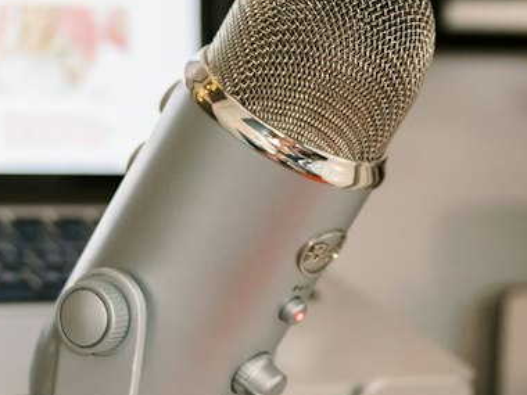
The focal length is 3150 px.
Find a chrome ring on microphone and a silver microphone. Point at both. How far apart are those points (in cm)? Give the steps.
Chrome ring on microphone: at (272, 136), depth ≈ 110.1 cm
Silver microphone: at (250, 193), depth ≈ 110.5 cm
Gap in the image plane ≈ 2.1 cm
Depth gap = 110.5 − 110.1 = 0.4 cm
Distance = √(gap in the image plane² + depth gap²) = √(2.1² + 0.4²) = 2.1 cm
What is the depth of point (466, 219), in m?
1.778
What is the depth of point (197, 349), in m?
1.122
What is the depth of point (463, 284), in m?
1.775
